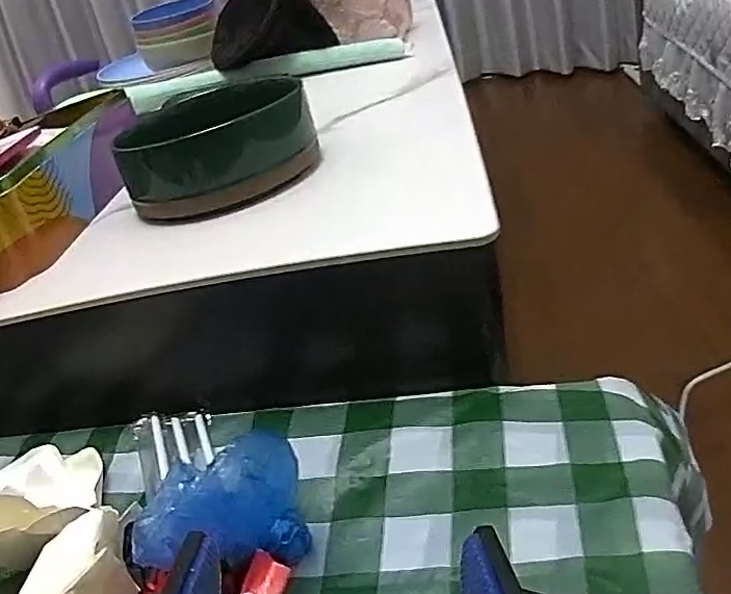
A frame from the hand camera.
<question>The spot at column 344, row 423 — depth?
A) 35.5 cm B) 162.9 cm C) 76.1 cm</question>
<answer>A</answer>
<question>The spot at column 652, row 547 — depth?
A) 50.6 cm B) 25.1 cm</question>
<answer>B</answer>
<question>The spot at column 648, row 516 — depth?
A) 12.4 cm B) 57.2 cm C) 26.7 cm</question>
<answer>C</answer>
